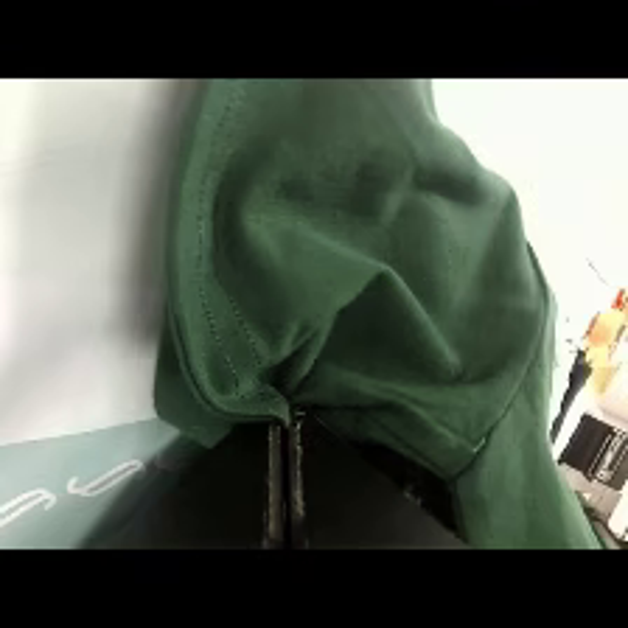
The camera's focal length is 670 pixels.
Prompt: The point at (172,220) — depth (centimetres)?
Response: 16.3 cm, roughly.

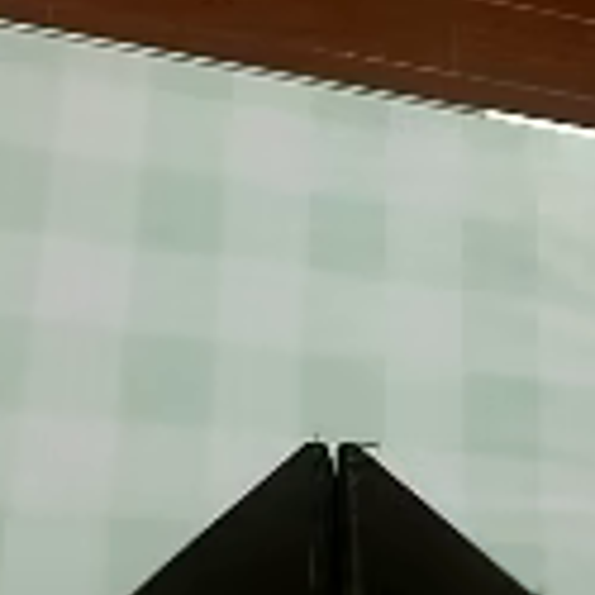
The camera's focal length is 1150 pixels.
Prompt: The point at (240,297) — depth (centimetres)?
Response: 51.2 cm, roughly.

